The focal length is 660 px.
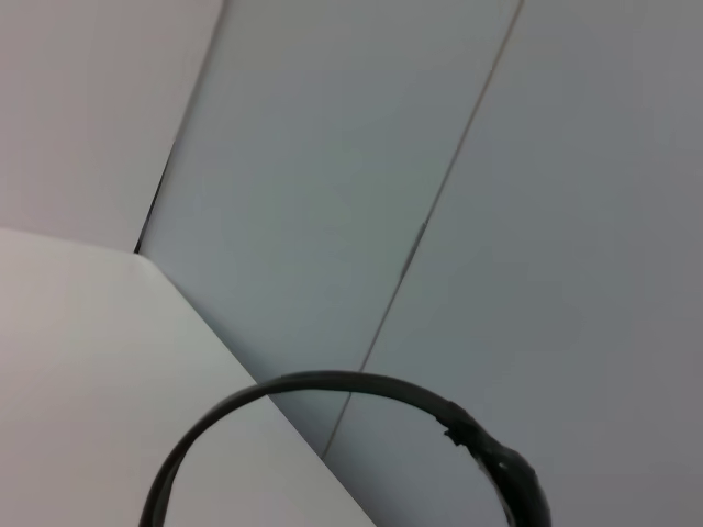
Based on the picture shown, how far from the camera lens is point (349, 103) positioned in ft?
1.964

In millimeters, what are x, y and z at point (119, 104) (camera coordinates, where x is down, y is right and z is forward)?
(-171, -255, 715)

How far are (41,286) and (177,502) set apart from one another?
11.65 inches

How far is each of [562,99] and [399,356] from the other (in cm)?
22.5

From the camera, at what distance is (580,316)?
1.388ft

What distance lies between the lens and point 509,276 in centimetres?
46.5

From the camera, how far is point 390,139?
56.2cm

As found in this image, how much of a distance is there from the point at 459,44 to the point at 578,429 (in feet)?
0.987

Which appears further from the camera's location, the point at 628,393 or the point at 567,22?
the point at 567,22

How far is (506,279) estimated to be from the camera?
466 millimetres

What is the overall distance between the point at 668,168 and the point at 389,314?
235 mm

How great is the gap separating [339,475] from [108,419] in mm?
198

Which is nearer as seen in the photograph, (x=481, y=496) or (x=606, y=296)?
(x=606, y=296)

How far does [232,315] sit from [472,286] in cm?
29.0

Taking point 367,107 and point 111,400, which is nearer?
point 111,400

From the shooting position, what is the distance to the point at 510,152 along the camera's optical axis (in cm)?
47.8

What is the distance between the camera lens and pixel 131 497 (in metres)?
0.391

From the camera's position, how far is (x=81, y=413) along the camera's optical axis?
1.470 feet

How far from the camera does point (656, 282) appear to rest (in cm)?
39.2

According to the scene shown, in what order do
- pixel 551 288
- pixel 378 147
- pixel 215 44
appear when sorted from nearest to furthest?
pixel 551 288 → pixel 378 147 → pixel 215 44

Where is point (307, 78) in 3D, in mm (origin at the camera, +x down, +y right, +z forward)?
(-180, -50, 641)

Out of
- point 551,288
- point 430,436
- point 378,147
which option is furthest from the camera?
point 378,147

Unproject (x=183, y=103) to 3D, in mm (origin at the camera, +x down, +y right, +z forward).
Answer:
(-183, -198, 757)
